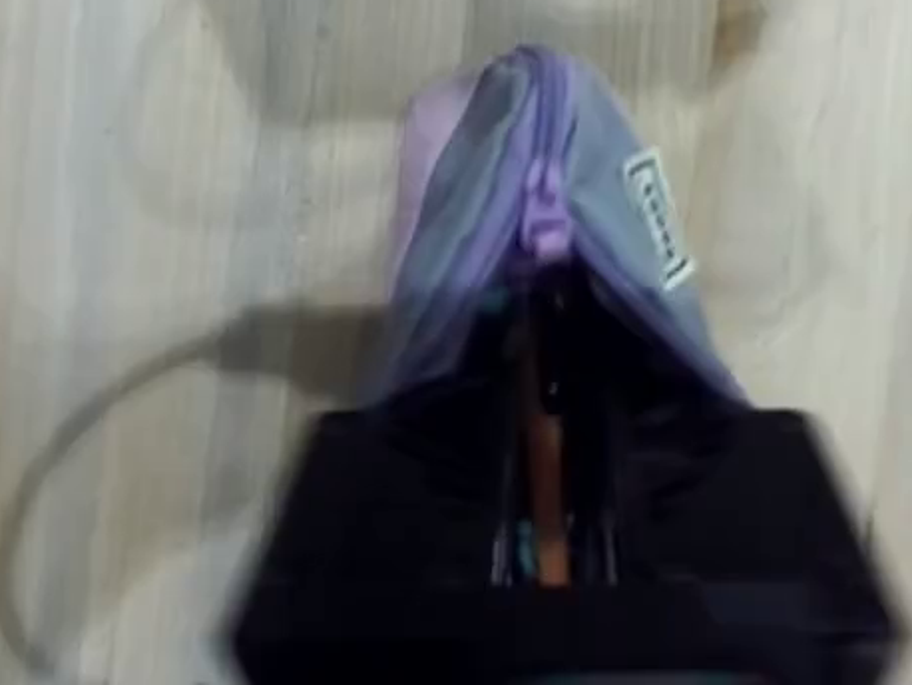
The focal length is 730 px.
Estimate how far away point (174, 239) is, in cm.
24.3
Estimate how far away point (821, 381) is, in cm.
28.6
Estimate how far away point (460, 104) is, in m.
0.233
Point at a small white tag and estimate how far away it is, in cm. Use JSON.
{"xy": [642, 168], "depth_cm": 22.3}
